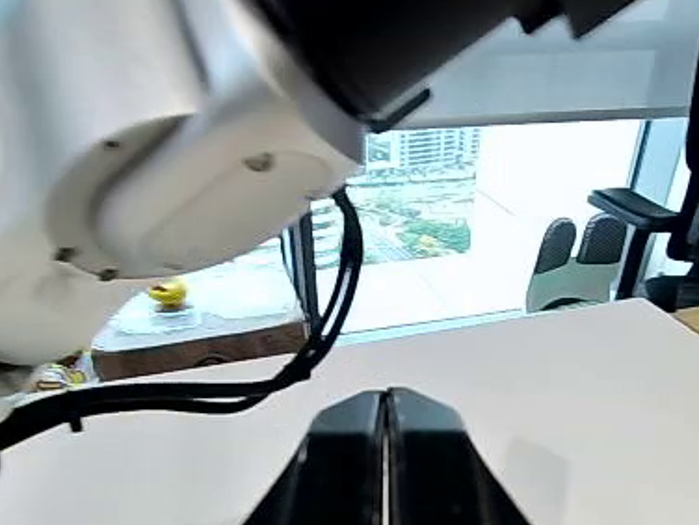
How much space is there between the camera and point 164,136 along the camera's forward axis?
0.113 m

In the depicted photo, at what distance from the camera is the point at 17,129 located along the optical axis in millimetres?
120

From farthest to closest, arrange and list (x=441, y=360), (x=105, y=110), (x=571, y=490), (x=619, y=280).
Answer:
(x=619, y=280), (x=441, y=360), (x=571, y=490), (x=105, y=110)

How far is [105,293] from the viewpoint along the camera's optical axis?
0.456 ft

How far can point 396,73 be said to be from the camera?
11.5 centimetres

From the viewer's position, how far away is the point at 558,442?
406 mm

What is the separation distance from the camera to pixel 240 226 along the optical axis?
12.8 centimetres

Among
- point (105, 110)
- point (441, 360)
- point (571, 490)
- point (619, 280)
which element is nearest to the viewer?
point (105, 110)

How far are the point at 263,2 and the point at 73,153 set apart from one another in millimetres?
44

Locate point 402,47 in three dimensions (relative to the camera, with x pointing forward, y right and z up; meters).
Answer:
(0.112, 0.010, 0.038)

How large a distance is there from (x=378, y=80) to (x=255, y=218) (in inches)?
1.49

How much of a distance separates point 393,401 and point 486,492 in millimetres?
28

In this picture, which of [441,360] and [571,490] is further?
[441,360]

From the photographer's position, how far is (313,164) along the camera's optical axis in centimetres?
11.8

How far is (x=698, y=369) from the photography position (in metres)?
0.480

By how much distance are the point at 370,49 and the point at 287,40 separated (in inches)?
0.60

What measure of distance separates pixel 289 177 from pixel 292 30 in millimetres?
25

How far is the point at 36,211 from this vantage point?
11.7 cm

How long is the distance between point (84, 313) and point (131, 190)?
0.041 m

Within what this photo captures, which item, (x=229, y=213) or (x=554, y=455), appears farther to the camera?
(x=554, y=455)

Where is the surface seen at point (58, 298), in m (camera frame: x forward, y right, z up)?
(0.134, -0.066, -0.009)

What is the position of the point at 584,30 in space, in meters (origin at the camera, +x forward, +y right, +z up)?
(0.107, 0.042, 0.040)

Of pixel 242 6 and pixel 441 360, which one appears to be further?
pixel 441 360
